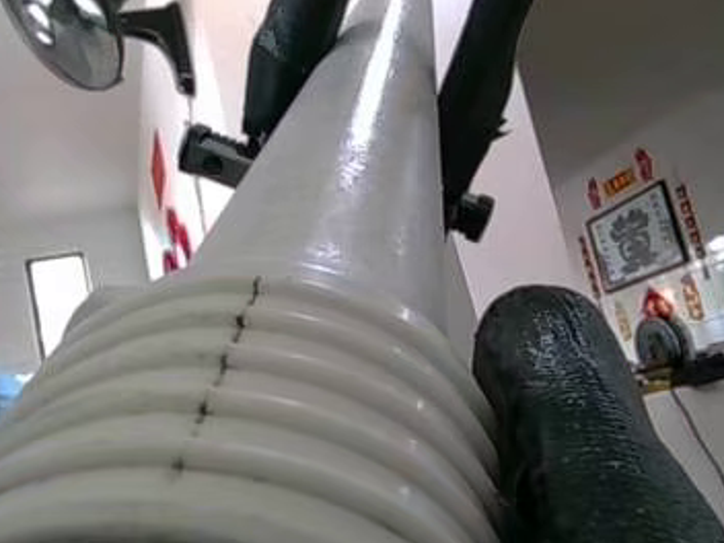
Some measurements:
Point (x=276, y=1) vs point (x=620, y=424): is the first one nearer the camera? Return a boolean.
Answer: False
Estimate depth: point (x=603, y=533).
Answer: Looks like 7 centimeters.
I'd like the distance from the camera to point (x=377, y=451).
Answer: 7 centimeters or so.
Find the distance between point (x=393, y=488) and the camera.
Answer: Close to 7 centimeters.
